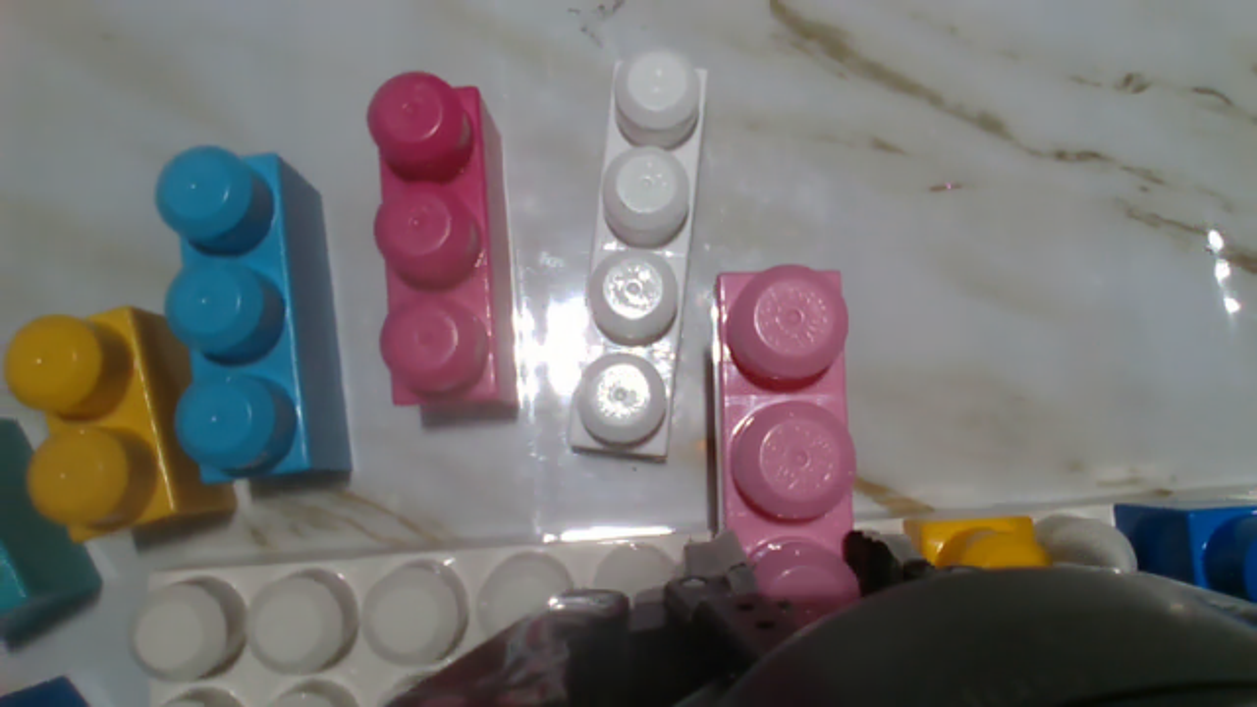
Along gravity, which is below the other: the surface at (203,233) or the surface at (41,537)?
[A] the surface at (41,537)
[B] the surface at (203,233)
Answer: A
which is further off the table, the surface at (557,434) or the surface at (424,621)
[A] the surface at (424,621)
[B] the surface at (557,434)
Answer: A
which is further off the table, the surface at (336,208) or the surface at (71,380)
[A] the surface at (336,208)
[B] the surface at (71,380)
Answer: B
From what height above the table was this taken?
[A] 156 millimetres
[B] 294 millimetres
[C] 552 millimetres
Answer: B
